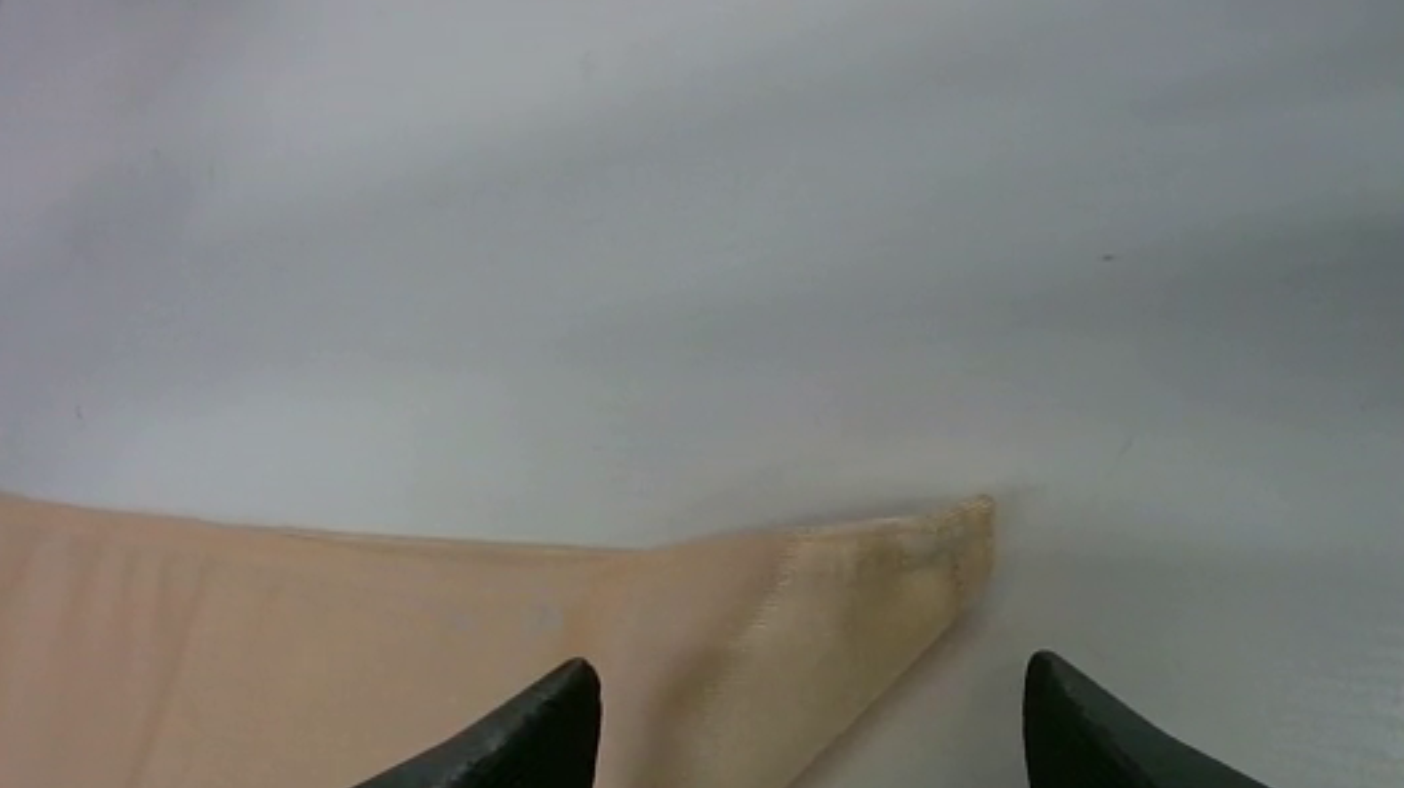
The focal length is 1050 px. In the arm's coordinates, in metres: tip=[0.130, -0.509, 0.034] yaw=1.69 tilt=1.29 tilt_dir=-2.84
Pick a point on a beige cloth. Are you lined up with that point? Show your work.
Beige cloth: at (166, 685)
Spot straight below the gripper: (875, 709)
Gap right in the image: about -0.216 m
Gap up in the image: about 0.031 m
Image right, in the arm's axes = (cos(yaw), sin(yaw)) = (cos(1.69), sin(1.69)) = (-0.119, 0.993)
Image up, in the arm's axes = (-sin(yaw), cos(yaw)) = (-0.993, -0.119)
Move = gap right * image right + gap up * image up = -0.216 * (-0.119, 0.993) + 0.031 * (-0.993, -0.119) = (-0.005, -0.218) m
Target = tip + move = (0.130, -0.509) + (-0.005, -0.218) = (0.125, -0.727) m
Length of the move = sqrt((-0.005)^2 + (-0.218)^2) = 0.218 m
Lined up (within 0.02 m)? 0.218 >= 0.02, so no
